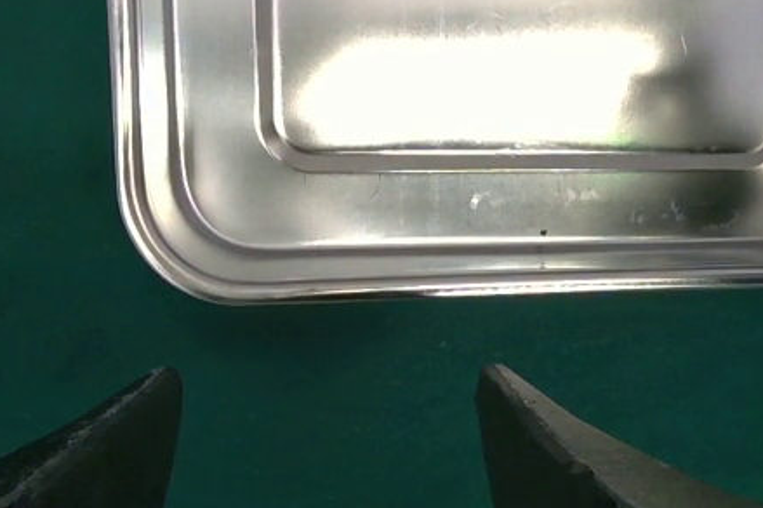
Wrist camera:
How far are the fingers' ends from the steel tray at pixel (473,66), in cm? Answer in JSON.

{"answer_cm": 11.3}

